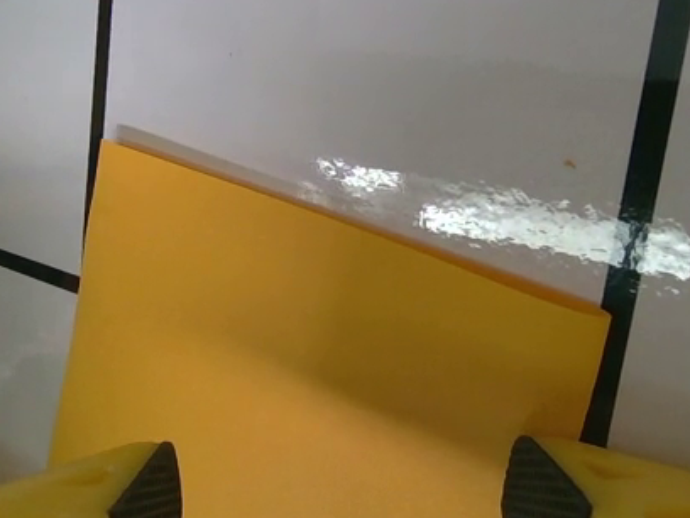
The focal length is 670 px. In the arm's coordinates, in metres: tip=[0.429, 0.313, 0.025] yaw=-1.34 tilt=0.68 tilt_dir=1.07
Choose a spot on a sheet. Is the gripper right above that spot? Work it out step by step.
Sheet: at (334, 373)
Spot straight below the gripper: (387, 446)
Gap right in the picture: about -0.009 m
Gap up in the picture: about 0.010 m
Picture right, in the arm's axes = (cos(yaw), sin(yaw)) = (cos(-1.34), sin(-1.34)) = (0.229, -0.973)
Picture up, in the arm's axes = (-sin(yaw), cos(yaw)) = (0.973, 0.229)
Move = gap right * picture right + gap up * picture up = -0.009 * (0.229, -0.973) + 0.010 * (0.973, 0.229) = (0.008, 0.011) m
Target = tip + move = (0.429, 0.313) + (0.008, 0.011) = (0.437, 0.324) m
Distance to move = sqrt(0.008^2 + 0.011^2) = 0.014 m
Lined up (within 0.02 m)? 0.014 < 0.02, so yes
